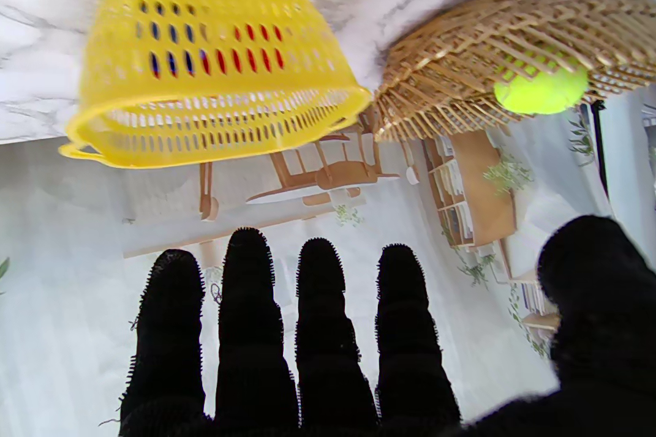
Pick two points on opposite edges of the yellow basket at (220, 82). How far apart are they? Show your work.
Physical size ≈ 12.9 cm
Edge pixels: (81, 82), (356, 82)
Size in pixels = 356 - 81 = 275 px
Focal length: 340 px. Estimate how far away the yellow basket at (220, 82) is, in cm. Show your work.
Distance from the camera = focal length · physical size / size in pixels = 340 · 12.9 / 275 = 15.9 cm
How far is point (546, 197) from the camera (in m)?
1.10
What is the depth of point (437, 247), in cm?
89.7
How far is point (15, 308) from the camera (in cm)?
50.4
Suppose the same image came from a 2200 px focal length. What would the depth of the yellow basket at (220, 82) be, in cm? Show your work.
Distance from the camera = focal length · physical size / size in pixels = 2200 · 12.9 / 275 = 103.2 cm
